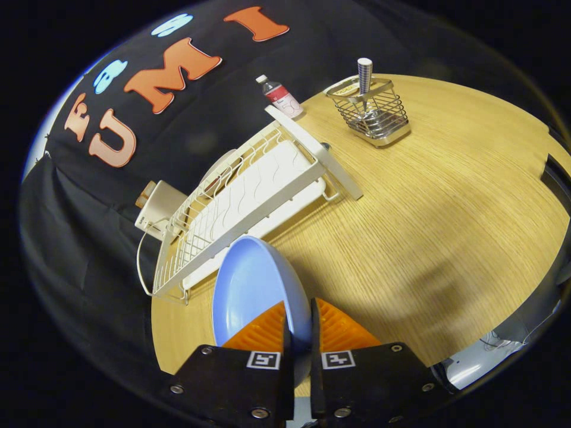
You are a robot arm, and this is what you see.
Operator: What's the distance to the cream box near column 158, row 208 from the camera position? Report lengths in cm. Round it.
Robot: 49 cm or so.
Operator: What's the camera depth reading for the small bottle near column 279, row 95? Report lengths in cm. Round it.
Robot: Roughly 41 cm.
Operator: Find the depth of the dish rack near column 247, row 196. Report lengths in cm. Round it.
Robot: 38 cm, roughly.
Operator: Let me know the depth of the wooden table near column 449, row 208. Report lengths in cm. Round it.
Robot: About 13 cm.
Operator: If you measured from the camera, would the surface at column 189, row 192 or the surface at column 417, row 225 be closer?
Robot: The surface at column 417, row 225, I think.
